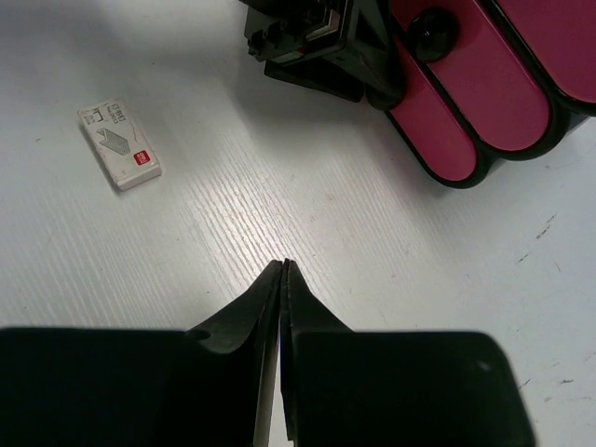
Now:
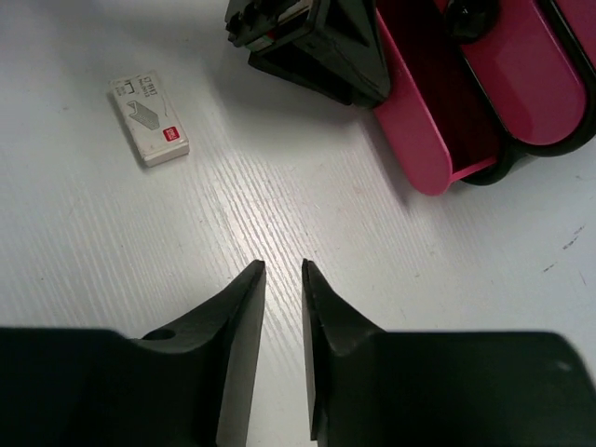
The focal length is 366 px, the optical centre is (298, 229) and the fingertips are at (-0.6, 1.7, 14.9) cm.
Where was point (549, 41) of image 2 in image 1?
[510, 56]
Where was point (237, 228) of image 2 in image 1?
[213, 243]
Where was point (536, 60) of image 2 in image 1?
[499, 73]
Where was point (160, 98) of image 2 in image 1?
[129, 123]
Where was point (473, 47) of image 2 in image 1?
[439, 64]
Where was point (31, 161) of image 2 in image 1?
[7, 194]
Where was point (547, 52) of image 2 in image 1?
[509, 66]
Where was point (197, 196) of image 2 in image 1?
[173, 216]
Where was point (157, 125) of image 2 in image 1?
[128, 150]
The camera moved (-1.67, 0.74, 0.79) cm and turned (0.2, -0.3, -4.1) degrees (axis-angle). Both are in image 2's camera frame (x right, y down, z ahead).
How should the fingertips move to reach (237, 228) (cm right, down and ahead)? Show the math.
In image 1: (213, 243)
Lens distortion: small
With the camera's turn undone = (213, 243) rotated by (-0.2, 0.3, 4.1) degrees = (214, 238)
Parallax in x = 214 - 237 = -23 px
Pixels from centre = 214 - 298 = -84 px
Depth = (focal length · move right - pixels from centre · move ahead) / parallax = (366 · (-1.67) - (-84) · 0.79) / (-23) = (-611.22 - (-66.36)) / (-23) = -544.86 / (-23) = 23.7 cm
Right of the camera = (x - centre x) · depth / focal length = (237 - 298) · 23.7 / 366 = -4.0 cm
Down from the camera = (y - centre y) · depth / focal length = (228 - 229) · 23.7 / 366 = -0.1 cm
Offset = (right, down, depth) - fingertips = (-4.0, -0.1, 23.7) - (-0.6, 1.7, 14.9) = (-3.4, -1.8, 8.8) cm
Would closing now pinch that exact spot? no
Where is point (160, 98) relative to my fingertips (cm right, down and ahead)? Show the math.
In image 1: (129, 123)
Lens distortion: small
With the camera's turn undone = (129, 123) rotated by (-0.2, 0.3, 4.1) degrees = (139, 113)
Parallax in x = 139 - 160 = -21 px
Pixels from centre = 139 - 298 = -159 px
Depth = (focal length · move right - pixels from centre · move ahead) / parallax = (366 · (-1.67) - (-159) · 0.79) / (-21) = (-611.22 - (-125.61)) / (-21) = -485.61 / (-21) = 23.1 cm
Right of the camera = (x - centre x) · depth / focal length = (160 - 298) · 23.1 / 366 = -8.7 cm
Down from the camera = (y - centre y) · depth / focal length = (98 - 229) · 23.1 / 366 = -8.3 cm
Offset = (right, down, depth) - fingertips = (-8.7, -8.3, 23.1) - (-0.6, 1.7, 14.9) = (-8.1, -10.0, 8.2) cm
Would closing now pinch that exact spot? no
